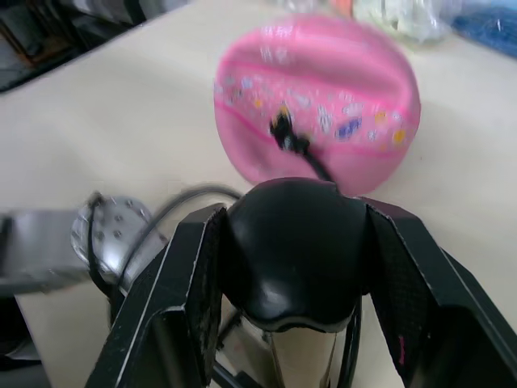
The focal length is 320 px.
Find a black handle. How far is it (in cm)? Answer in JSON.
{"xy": [294, 259], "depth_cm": 7.4}
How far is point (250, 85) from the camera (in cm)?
28.0
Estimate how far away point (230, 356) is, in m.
0.235
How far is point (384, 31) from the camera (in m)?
0.467
